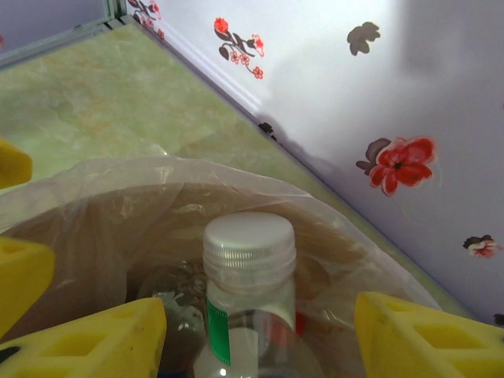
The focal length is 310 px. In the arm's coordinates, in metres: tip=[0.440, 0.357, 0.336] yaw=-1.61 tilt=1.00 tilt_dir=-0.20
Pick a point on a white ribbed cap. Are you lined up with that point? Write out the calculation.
White ribbed cap: pixel (249, 247)
Where the gripper would land if lowered vertically: (237, 326)
Offset right in the image ≈ 0.000 m
Offset up in the image ≈ 0.025 m
Image right, in the arm's axes = (cos(yaw), sin(yaw)) = (cos(-1.61), sin(-1.61)) = (-0.039, -0.999)
Image up, in the arm's axes = (-sin(yaw), cos(yaw)) = (0.999, -0.039)
Move = offset right × image right + offset up × image up = 0.000 × (-0.039, -0.999) + 0.025 × (0.999, -0.039) = (0.025, -0.001) m
Goal = tip + move = (0.440, 0.357) + (0.025, -0.001) = (0.465, 0.356) m
Distance to move = √(0.025² + (-0.001)²) = 0.025 m
Lined up (within 0.02 m)? 0.025 ≥ 0.02, so no
